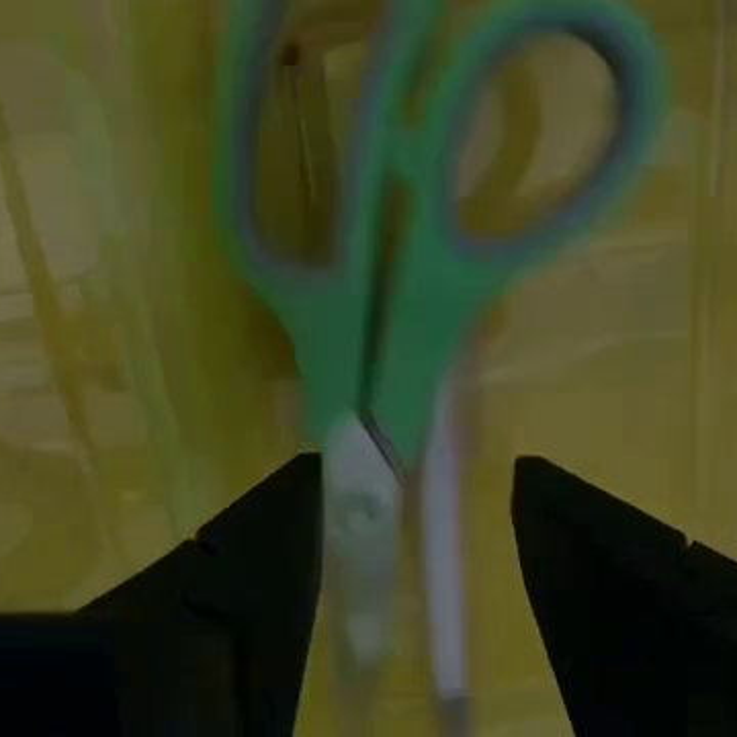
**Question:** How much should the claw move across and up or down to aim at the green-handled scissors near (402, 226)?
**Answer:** 0 cm left, 4 cm up

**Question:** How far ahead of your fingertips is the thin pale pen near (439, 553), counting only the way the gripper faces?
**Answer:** ~4 cm

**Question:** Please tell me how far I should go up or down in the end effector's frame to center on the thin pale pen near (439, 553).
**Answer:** 4 cm down

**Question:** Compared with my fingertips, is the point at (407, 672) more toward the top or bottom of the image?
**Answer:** bottom

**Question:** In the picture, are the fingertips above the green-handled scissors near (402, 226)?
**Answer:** no

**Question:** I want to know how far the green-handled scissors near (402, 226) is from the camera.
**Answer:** ~12 cm

